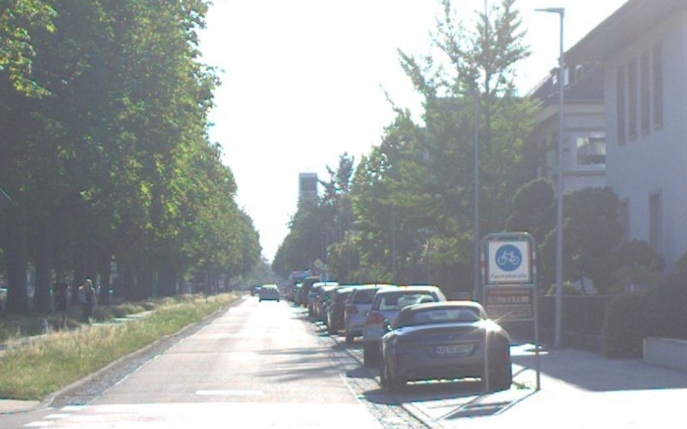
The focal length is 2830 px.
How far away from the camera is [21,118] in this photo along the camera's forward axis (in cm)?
6717

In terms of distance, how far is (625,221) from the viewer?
64786 mm

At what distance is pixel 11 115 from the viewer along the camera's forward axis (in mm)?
73377

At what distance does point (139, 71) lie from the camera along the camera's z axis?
69.0 m

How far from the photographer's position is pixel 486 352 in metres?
41.8

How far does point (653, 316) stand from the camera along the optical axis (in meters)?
47.7
